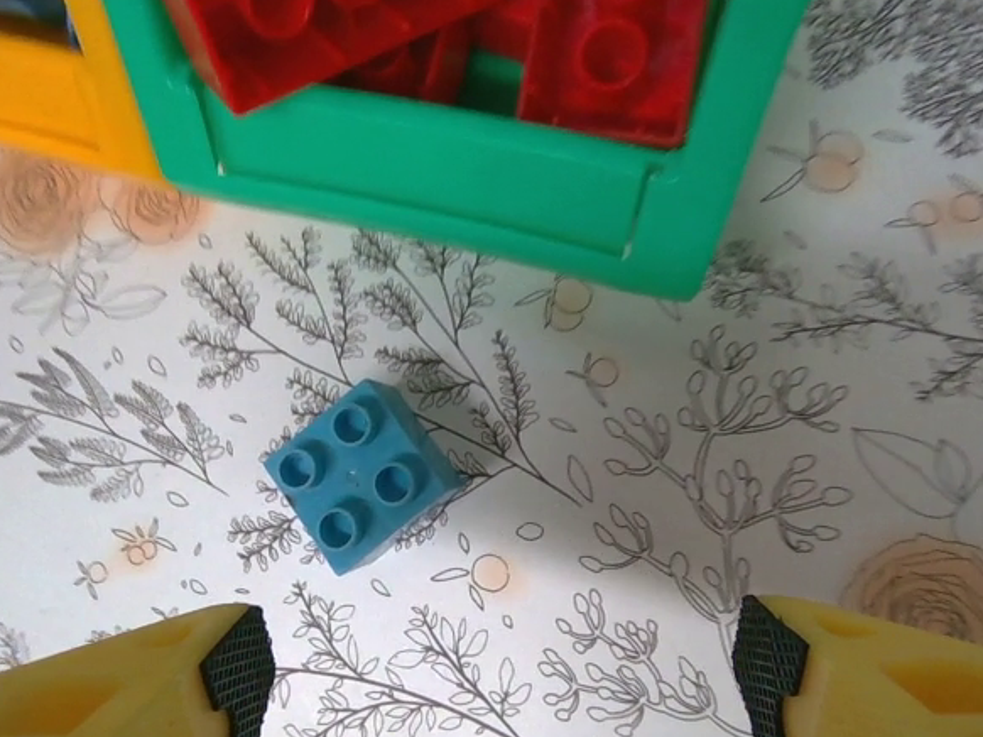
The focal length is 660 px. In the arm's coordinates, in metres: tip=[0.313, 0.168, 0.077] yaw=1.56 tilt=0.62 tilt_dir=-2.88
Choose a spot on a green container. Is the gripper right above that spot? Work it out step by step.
Green container: at (608, 212)
Where the gripper would land: (552, 572)
Offset right in the picture ≈ 0.017 m
Offset up in the picture ≈ 0.070 m
Picture right, in the arm's axes = (cos(yaw), sin(yaw)) = (cos(1.56), sin(1.56)) = (0.011, 1.000)
Picture up, in the arm's axes = (-sin(yaw), cos(yaw)) = (-1.000, 0.011)
Move = offset right × picture right + offset up × picture up = 0.017 × (0.011, 1.000) + 0.070 × (-1.000, 0.011) = (-0.070, 0.018) m
Goal = tip + move = (0.313, 0.168) + (-0.070, 0.018) = (0.243, 0.186) m
Distance to move = √((-0.070)² + 0.018²) = 0.072 m
Lined up (within 0.02 m)? 0.072 ≥ 0.02, so no
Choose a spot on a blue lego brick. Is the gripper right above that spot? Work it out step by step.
Blue lego brick: at (363, 472)
Where the gripper would land: (552, 572)
Offset right in the picture ≈ -0.039 m
Offset up in the picture ≈ 0.024 m
Picture right, in the arm's axes = (cos(yaw), sin(yaw)) = (cos(1.56), sin(1.56)) = (0.011, 1.000)
Picture up, in the arm's axes = (-sin(yaw), cos(yaw)) = (-1.000, 0.011)
Move = offset right × picture right + offset up × picture up = -0.039 × (0.011, 1.000) + 0.024 × (-1.000, 0.011) = (-0.024, -0.039) m
Goal = tip + move = (0.313, 0.168) + (-0.024, -0.039) = (0.289, 0.129) m
Distance to move = √((-0.024)² + (-0.039)²) = 0.046 m
Lined up (within 0.02 m)? 0.046 ≥ 0.02, so no
